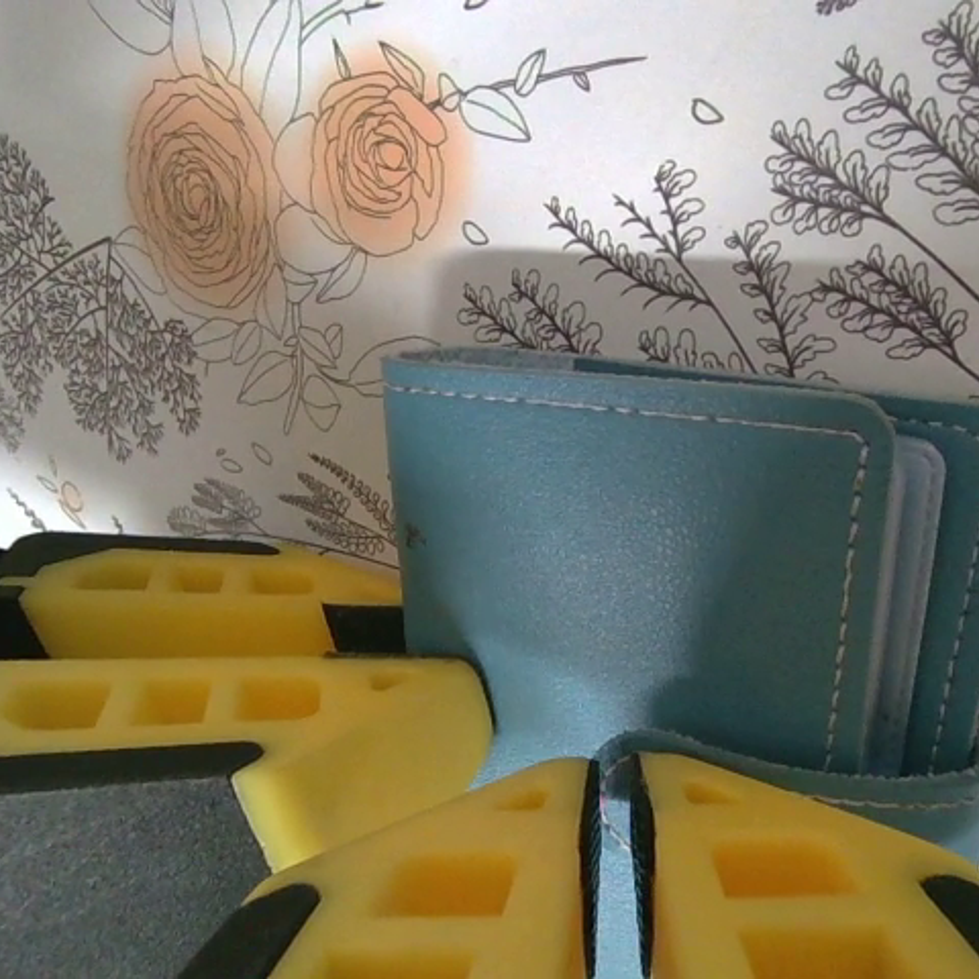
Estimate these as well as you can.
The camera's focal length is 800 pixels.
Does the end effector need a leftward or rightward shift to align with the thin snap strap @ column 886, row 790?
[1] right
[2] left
[1]
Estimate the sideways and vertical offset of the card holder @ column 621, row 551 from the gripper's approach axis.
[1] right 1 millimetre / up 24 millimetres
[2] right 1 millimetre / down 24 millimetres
[1]
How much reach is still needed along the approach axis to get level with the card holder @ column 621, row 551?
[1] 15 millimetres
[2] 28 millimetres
[1]
